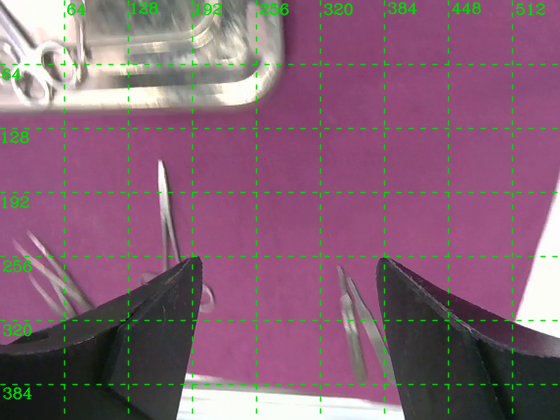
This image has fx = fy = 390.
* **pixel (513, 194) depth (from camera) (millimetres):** 234
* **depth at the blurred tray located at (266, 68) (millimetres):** 228
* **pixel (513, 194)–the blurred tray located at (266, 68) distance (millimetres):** 170
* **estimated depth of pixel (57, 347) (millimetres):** 64
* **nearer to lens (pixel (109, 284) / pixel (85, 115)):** pixel (85, 115)
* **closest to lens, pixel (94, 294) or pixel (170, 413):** pixel (170, 413)
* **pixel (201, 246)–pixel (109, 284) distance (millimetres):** 116
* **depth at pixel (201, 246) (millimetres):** 312
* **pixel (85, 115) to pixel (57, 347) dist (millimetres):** 249
